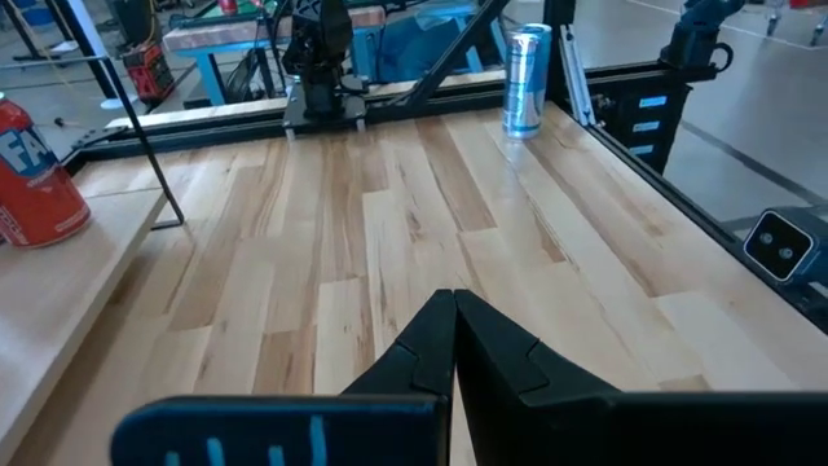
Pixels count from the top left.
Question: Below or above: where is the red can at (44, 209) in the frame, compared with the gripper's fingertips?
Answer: above

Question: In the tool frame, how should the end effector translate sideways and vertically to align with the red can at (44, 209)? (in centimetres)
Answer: left: 33.3, down: 4.4

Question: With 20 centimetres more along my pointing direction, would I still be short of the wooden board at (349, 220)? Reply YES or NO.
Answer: YES

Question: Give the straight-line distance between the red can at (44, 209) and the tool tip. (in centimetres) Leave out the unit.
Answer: 41.7

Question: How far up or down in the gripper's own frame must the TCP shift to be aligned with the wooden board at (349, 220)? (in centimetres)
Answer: down: 8.2

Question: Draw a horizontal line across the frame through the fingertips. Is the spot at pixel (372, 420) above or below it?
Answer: below

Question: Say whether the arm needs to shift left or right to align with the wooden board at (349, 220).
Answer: left

